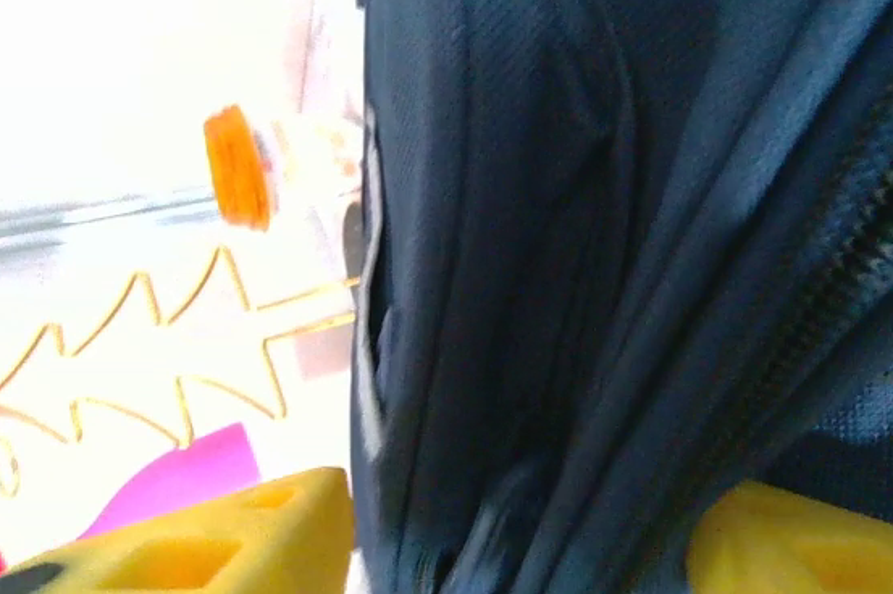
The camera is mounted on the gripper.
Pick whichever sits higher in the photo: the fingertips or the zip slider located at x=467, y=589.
the fingertips
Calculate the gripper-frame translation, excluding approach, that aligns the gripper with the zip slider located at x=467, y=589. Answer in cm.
left 1 cm and down 1 cm
